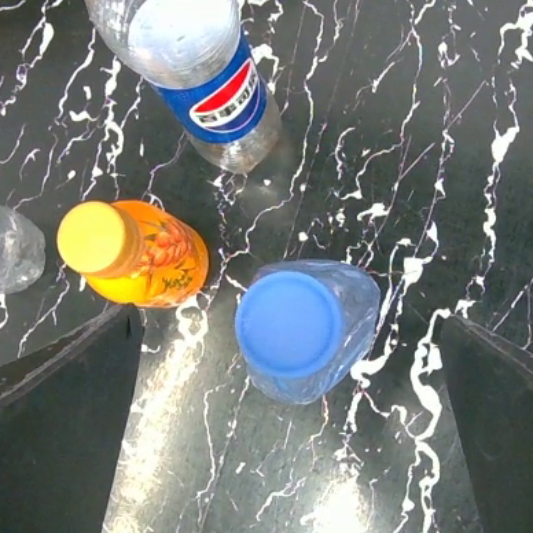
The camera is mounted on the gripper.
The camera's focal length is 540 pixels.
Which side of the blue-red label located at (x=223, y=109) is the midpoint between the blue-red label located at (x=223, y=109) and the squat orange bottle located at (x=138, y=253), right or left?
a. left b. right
a
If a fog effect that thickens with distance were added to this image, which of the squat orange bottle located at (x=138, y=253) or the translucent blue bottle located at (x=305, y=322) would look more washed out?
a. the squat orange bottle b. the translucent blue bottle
a
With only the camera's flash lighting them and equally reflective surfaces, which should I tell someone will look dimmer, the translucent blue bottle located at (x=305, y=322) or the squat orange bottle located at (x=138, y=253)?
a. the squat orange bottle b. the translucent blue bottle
a
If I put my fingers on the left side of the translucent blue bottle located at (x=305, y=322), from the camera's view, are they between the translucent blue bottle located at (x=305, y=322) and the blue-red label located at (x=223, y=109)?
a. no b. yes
b
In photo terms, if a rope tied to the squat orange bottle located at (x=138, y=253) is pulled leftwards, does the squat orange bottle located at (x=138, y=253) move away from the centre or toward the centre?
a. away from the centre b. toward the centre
a
